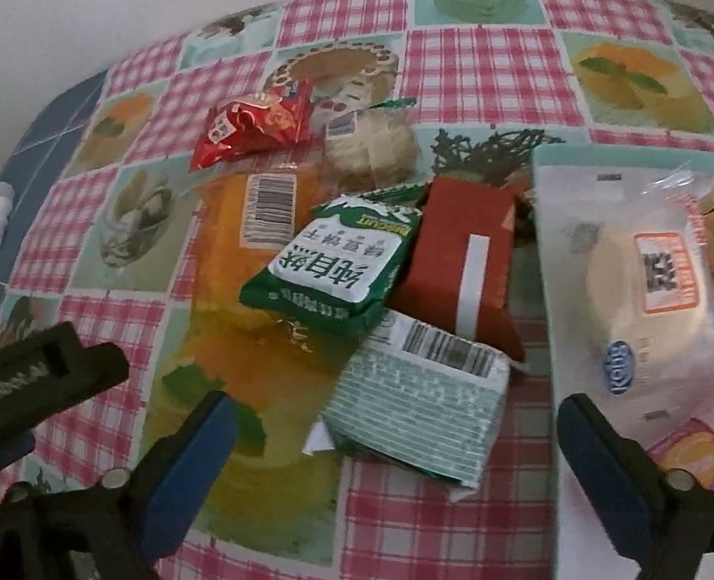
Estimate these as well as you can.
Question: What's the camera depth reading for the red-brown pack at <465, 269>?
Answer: About 6.0 inches

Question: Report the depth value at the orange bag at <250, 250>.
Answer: About 6.6 inches

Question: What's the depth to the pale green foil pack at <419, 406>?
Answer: About 5.2 inches

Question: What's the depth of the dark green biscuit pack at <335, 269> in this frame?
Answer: About 5.6 inches

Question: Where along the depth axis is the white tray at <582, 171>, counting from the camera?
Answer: About 5.8 inches

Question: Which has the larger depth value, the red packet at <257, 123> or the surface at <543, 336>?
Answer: The red packet at <257, 123>

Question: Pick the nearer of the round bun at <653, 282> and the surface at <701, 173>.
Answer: The round bun at <653, 282>

